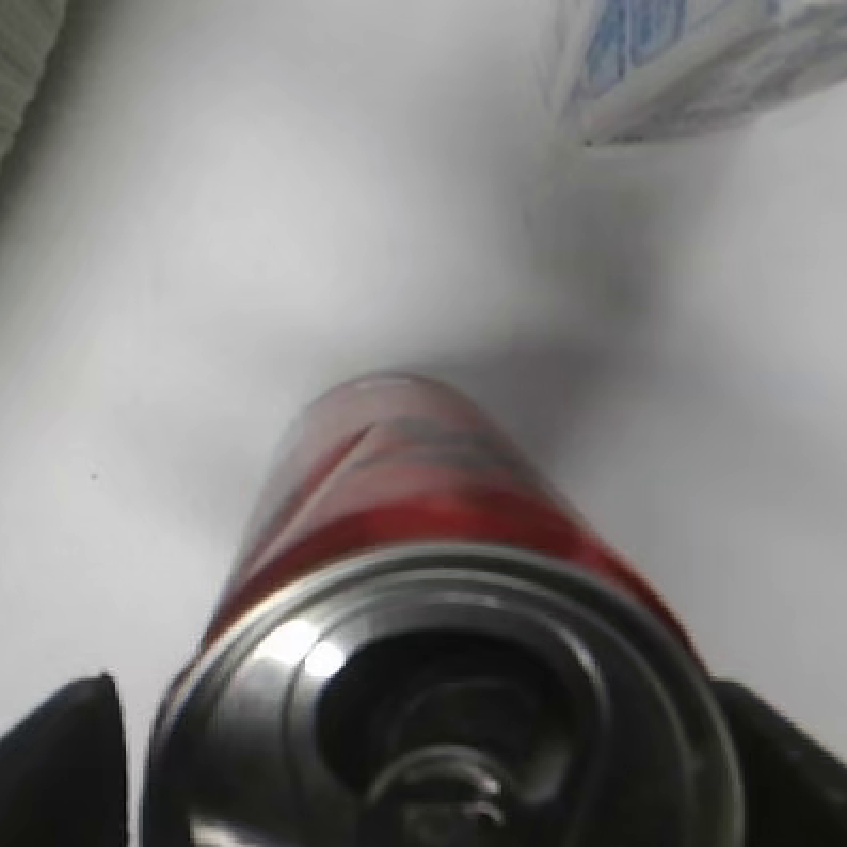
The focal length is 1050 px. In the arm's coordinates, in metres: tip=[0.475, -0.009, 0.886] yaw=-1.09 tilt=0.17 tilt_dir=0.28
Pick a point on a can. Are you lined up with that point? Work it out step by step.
Can: at (438, 769)
Spot straight below the gripper: (395, 753)
Error right in the picture ≈ 0.002 m
Error up in the picture ≈ 0.014 m
Picture right, in the arm's axes = (cos(yaw), sin(yaw)) = (cos(-1.09), sin(-1.09)) = (0.462, -0.887)
Picture up, in the arm's axes = (-sin(yaw), cos(yaw)) = (0.887, 0.462)
Move = error right * picture right + error up * picture up = 0.002 * (0.462, -0.887) + 0.014 * (0.887, 0.462) = (0.013, 0.005) m
Goal = tip + move = (0.475, -0.009) + (0.013, 0.005) = (0.488, -0.004) m
Distance to move = sqrt(0.013^2 + 0.005^2) = 0.014 m
Lined up (within 0.02 m)? 0.014 < 0.02, so yes
